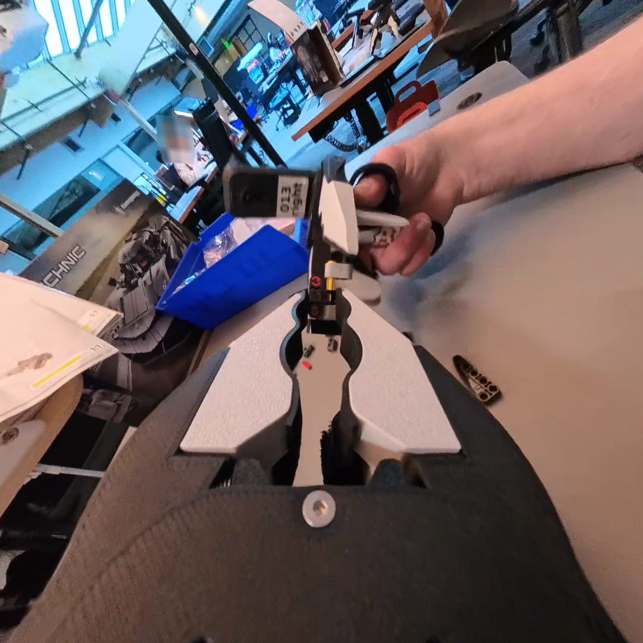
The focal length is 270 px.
1. Would you say the black curved beam seen at (478,379) sits under 30 centimeters away from the camera?
yes
2. Would you say the blue bin seen at (236,278) sits under 21 centimeters away from the camera?
no
3. Would you say the yellow axle seen at (330,282) sits under 30 centimeters away from the camera?
yes
4. Would you say the grey table seen at (521,313) sits under 10 centimeters away from the camera?
no
5. Would you say the small black lego assembly seen at (322,314) sits under 8.1 centimeters away from the camera?
no
6. Would you say the set box seen at (115,257) sits under 110 centimeters away from the camera?
yes
